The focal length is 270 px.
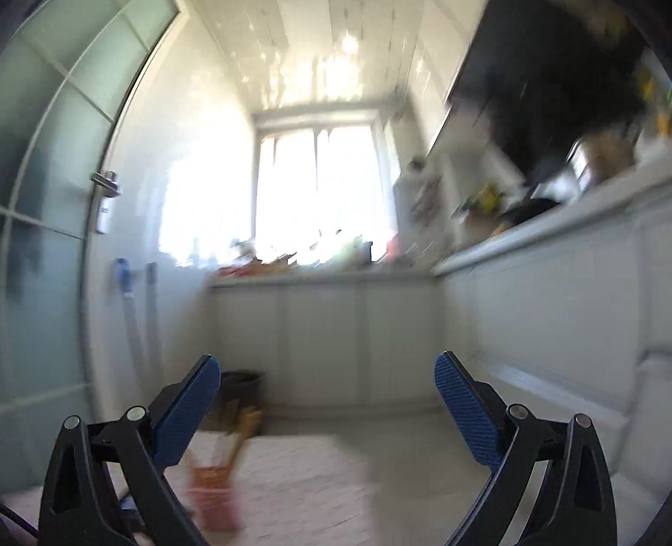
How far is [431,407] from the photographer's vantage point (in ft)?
4.055

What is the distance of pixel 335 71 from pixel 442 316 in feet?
6.415

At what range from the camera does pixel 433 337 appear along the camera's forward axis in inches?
49.45

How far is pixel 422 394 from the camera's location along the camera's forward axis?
1249 mm

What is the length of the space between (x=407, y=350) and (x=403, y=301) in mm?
252

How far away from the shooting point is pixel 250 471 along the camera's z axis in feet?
1.343

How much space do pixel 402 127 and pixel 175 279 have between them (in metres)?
1.938

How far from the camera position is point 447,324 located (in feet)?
3.543

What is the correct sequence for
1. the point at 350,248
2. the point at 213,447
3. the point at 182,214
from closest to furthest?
the point at 213,447 → the point at 182,214 → the point at 350,248

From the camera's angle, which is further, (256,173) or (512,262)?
(256,173)

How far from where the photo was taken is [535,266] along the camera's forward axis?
1.624 feet

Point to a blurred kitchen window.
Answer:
(319, 188)

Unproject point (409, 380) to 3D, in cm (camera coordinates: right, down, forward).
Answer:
(37.9, 54.6, 125.9)

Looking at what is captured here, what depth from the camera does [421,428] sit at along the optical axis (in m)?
1.042

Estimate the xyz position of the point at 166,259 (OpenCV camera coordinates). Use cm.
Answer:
(-73.2, -6.3, 99.3)

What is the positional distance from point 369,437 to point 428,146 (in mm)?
1846

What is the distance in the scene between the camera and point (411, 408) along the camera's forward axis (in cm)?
124.0

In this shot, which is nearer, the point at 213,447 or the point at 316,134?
the point at 213,447
